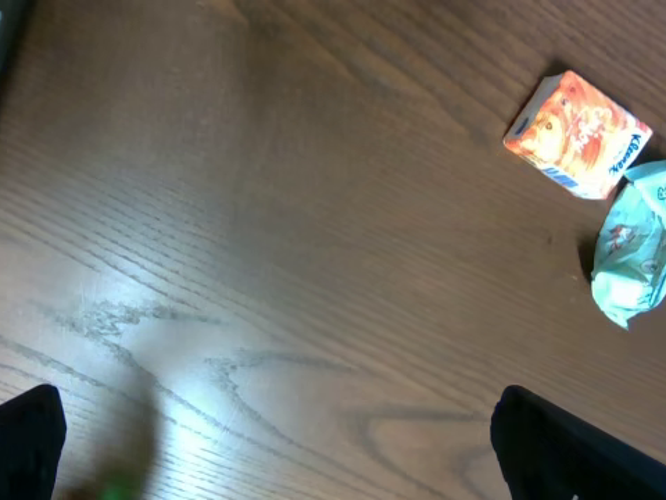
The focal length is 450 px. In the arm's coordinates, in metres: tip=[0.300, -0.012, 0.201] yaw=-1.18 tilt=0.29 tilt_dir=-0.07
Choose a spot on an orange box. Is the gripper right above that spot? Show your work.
Orange box: at (576, 136)
Spot straight below the gripper: (234, 241)
Offset right in the image ≈ 0.212 m
Offset up in the image ≈ 0.069 m
Image right, in the arm's axes = (cos(yaw), sin(yaw)) = (cos(-1.18), sin(-1.18)) = (0.381, -0.925)
Image up, in the arm's axes = (-sin(yaw), cos(yaw)) = (0.925, 0.381)
Move = offset right × image right + offset up × image up = 0.212 × (0.381, -0.925) + 0.069 × (0.925, 0.381) = (0.145, -0.170) m
New position = tip + move = (0.300, -0.012) + (0.145, -0.170) = (0.445, -0.182) m
Length of the move = √(0.145² + (-0.170)²) = 0.223 m
Lined up (within 0.02 m)? 0.223 ≥ 0.02, so no
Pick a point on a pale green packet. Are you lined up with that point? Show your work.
Pale green packet: at (656, 214)
Spot straight below the gripper: (234, 241)
Offset right in the image ≈ 0.286 m
Offset up in the image ≈ 0.020 m
Image right, in the arm's axes = (cos(yaw), sin(yaw)) = (cos(-1.18), sin(-1.18)) = (0.381, -0.925)
Image up, in the arm's axes = (-sin(yaw), cos(yaw)) = (0.925, 0.381)
Move = offset right × image right + offset up × image up = 0.286 × (0.381, -0.925) + 0.020 × (0.925, 0.381) = (0.127, -0.257) m
New position = tip + move = (0.300, -0.012) + (0.127, -0.257) = (0.427, -0.269) m
Length of the move = √(0.127² + (-0.257)²) = 0.287 m
Lined up (within 0.02 m)? 0.287 ≥ 0.02, so no
